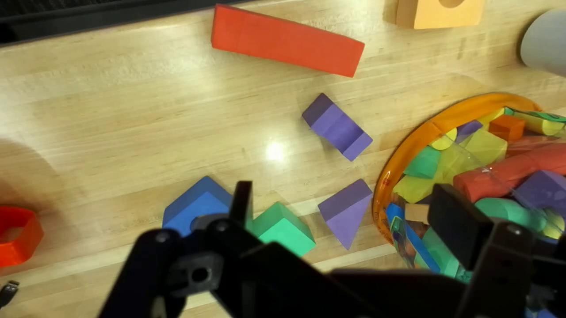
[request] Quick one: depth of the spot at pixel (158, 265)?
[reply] 9.2 centimetres
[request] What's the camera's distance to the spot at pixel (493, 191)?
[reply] 34.9 centimetres
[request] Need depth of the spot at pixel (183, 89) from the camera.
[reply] 34.8 centimetres
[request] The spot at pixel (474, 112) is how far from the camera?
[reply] 42.1 centimetres
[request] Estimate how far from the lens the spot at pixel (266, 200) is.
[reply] 44.3 centimetres
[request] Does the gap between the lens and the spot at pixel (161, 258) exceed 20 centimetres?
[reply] no
